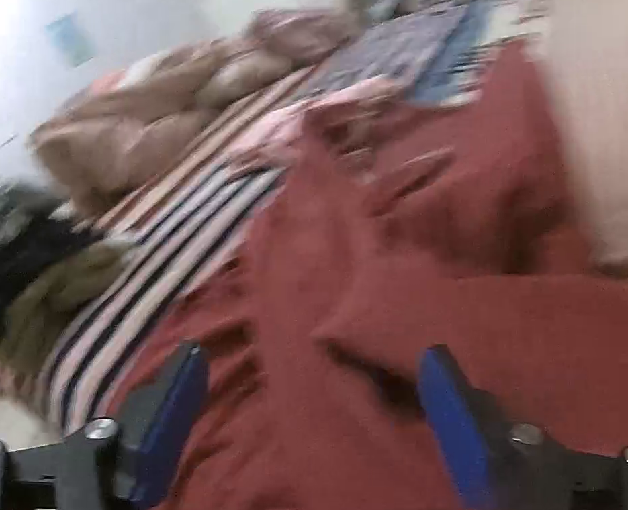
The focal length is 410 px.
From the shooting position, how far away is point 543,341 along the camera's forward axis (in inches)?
5.50

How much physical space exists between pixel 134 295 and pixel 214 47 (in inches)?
40.02

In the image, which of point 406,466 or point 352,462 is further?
point 352,462

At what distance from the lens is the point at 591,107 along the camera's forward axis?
0.569 ft

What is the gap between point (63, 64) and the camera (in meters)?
2.218

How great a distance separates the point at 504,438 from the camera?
0.072m

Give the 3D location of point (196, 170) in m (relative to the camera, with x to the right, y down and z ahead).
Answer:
(-0.228, -0.163, 0.772)

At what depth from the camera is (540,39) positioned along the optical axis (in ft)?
1.567

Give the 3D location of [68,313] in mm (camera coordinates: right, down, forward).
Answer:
(-332, 81, 487)

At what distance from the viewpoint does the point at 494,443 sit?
7.1 cm

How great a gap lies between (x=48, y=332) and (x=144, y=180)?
539 millimetres

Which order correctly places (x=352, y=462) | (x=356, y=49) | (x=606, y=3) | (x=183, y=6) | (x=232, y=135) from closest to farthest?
(x=352, y=462)
(x=606, y=3)
(x=232, y=135)
(x=356, y=49)
(x=183, y=6)

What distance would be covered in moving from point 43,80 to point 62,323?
249.0 cm

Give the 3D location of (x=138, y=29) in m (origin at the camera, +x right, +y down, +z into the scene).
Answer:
(-1.385, -1.770, 2.702)

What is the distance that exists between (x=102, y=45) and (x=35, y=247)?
2.777 m

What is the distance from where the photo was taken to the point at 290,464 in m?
0.184

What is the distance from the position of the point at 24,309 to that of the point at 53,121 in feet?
2.008

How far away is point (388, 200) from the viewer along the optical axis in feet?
1.009

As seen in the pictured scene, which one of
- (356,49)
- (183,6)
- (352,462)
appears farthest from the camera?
(183,6)

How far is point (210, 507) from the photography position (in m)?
0.193

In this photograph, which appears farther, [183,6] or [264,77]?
[183,6]

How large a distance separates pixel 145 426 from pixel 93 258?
50.9 centimetres
